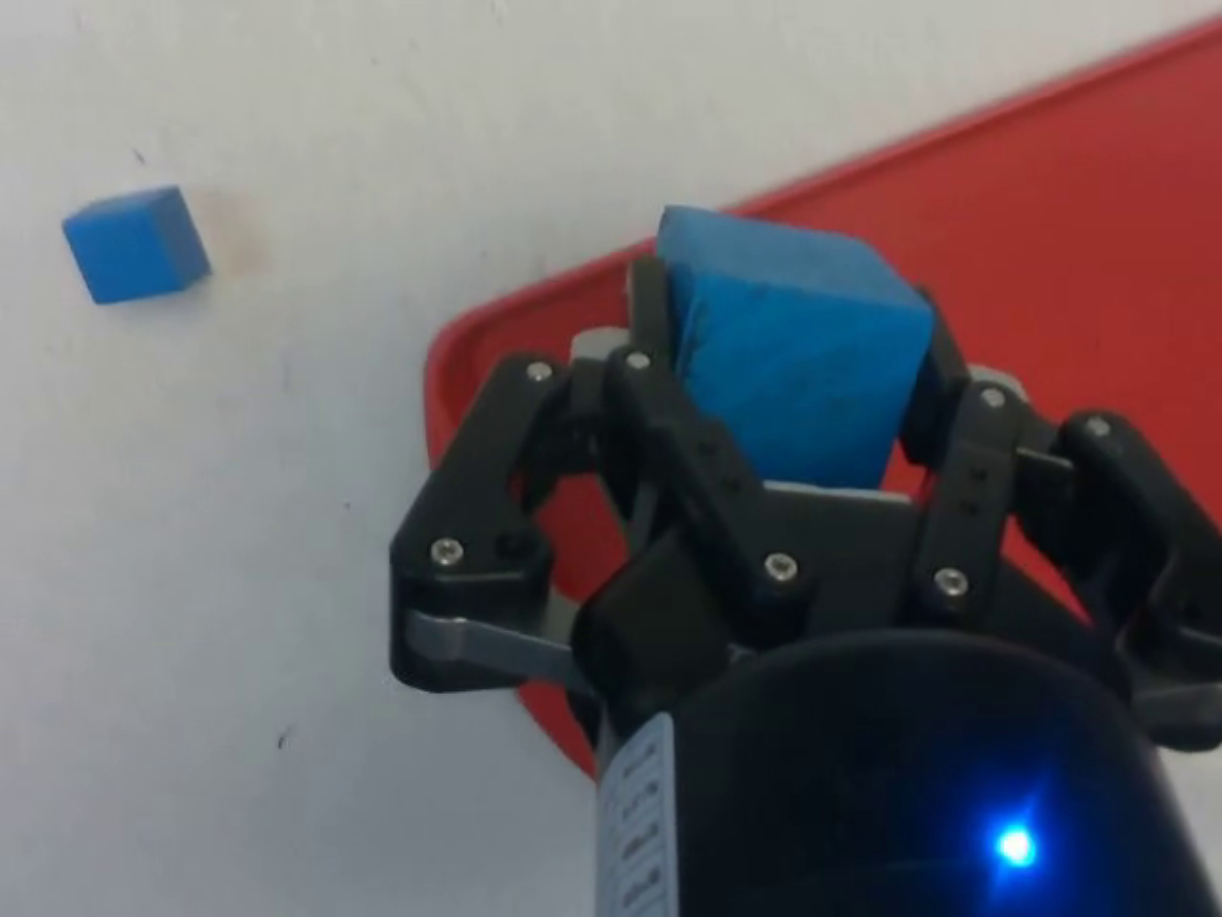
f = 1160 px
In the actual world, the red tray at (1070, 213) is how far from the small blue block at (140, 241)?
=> Approximately 299mm
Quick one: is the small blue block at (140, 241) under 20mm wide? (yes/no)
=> No
